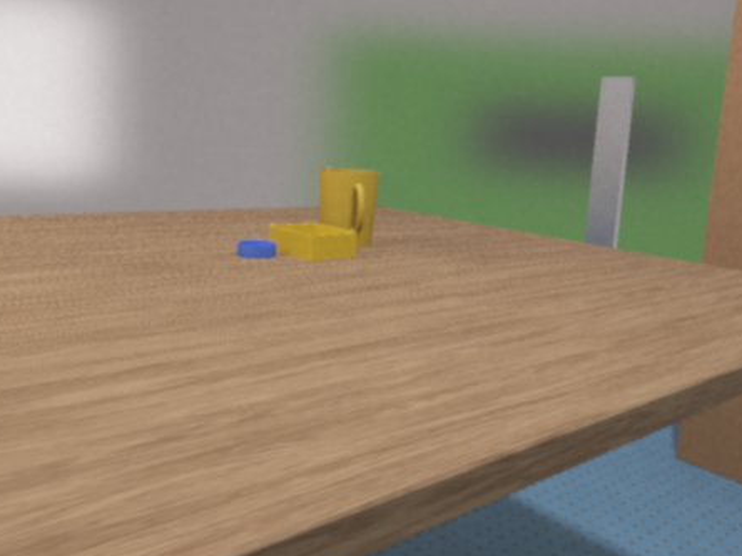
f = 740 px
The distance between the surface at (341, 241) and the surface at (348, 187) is 0.11 meters.
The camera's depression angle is 12°.
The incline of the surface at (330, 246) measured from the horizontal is 90°.
